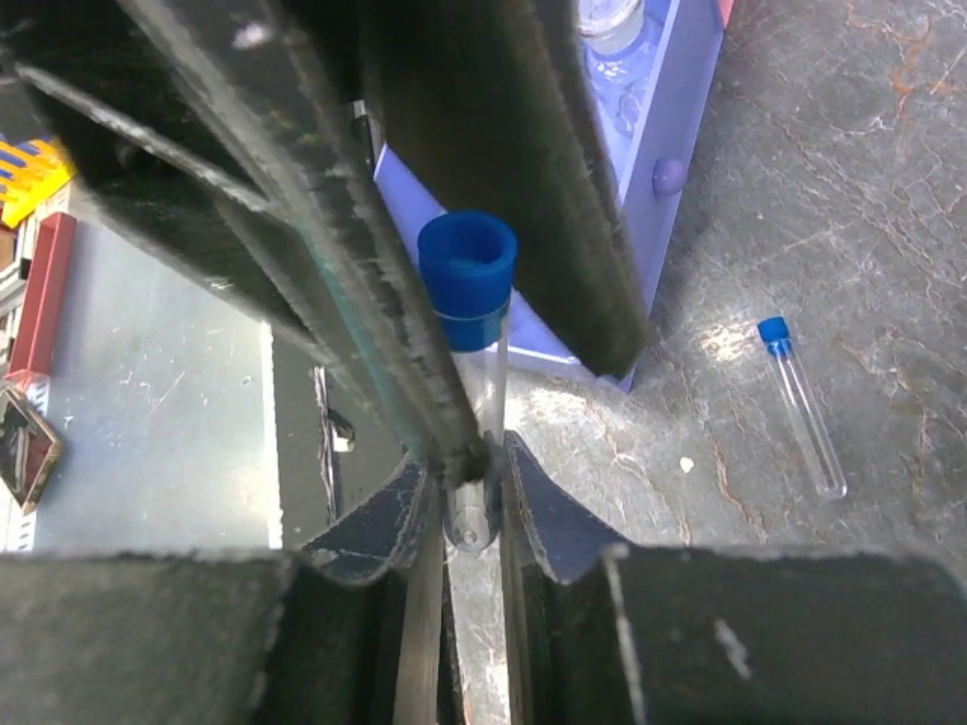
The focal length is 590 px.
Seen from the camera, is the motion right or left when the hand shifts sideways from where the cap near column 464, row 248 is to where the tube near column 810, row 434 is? right
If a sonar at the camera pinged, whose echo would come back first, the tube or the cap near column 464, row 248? the cap
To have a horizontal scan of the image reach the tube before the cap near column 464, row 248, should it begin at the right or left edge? right
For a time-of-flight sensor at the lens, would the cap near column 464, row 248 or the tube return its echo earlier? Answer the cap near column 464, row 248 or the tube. the cap
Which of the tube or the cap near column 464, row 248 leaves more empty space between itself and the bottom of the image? the cap
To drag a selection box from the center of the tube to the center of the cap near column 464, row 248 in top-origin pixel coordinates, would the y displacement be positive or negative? negative
